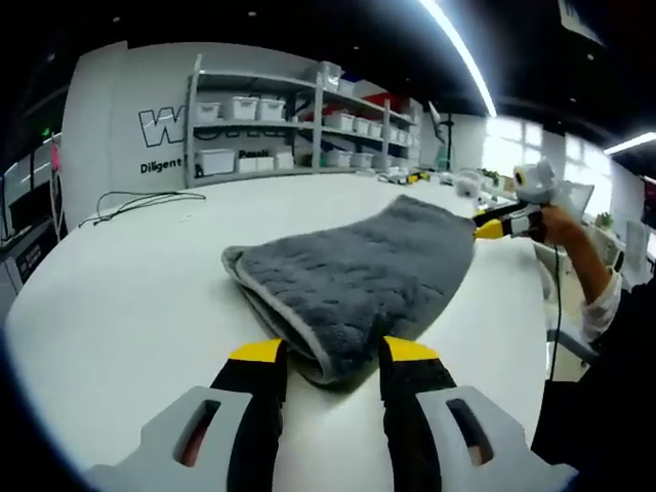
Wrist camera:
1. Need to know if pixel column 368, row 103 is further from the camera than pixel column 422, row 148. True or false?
False.
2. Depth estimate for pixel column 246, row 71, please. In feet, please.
6.7 ft.
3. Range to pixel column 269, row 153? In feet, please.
9.0 ft.
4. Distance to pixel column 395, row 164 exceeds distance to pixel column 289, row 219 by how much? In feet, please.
11.8 ft.
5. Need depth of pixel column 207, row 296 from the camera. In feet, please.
0.6 ft.
